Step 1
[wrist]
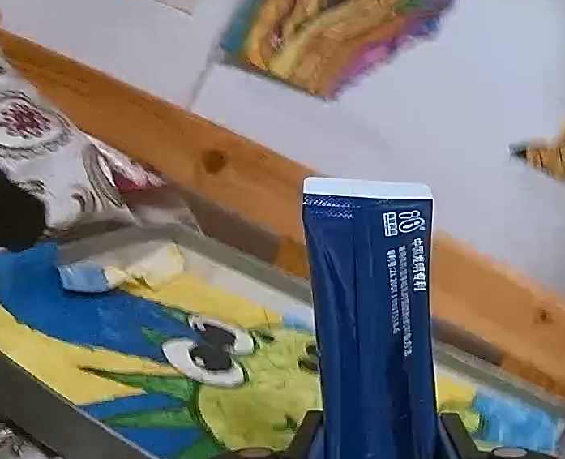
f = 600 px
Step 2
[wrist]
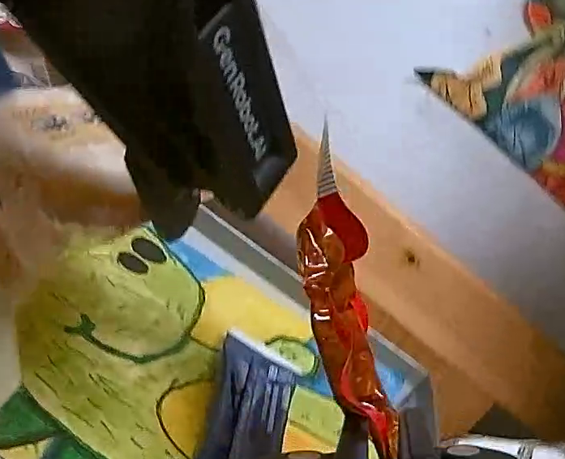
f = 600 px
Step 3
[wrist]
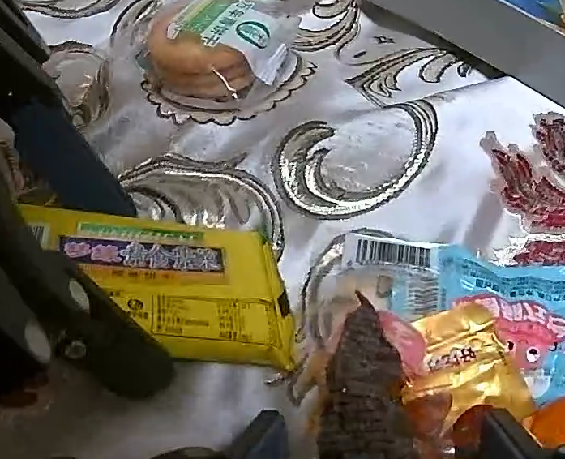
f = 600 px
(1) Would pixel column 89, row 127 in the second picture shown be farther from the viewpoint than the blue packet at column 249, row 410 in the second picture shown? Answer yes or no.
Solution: no
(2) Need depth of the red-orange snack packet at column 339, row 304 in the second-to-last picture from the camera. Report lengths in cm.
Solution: 14.7
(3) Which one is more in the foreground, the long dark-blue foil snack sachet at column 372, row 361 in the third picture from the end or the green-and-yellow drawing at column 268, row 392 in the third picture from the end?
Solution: long dark-blue foil snack sachet
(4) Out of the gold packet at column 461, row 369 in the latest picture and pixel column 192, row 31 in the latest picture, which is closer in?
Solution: gold packet at column 461, row 369 in the latest picture
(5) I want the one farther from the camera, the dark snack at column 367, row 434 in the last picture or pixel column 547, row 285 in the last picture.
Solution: pixel column 547, row 285 in the last picture
